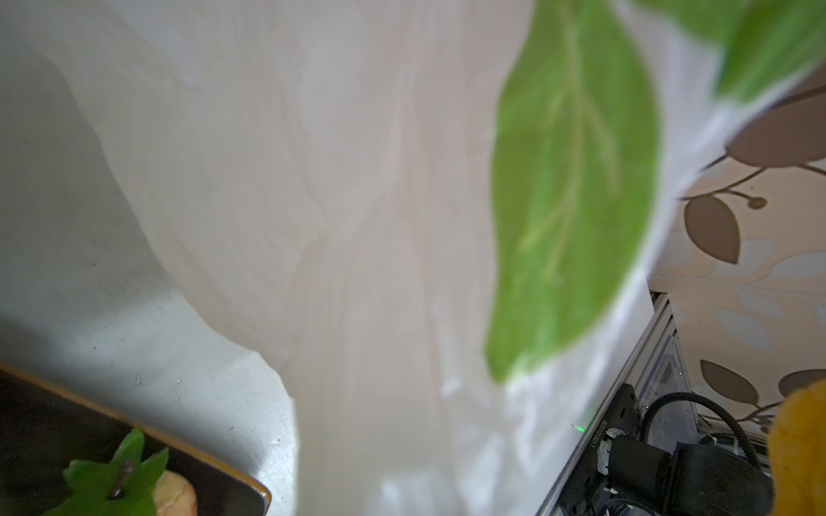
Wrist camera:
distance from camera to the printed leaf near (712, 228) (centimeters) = 44.6
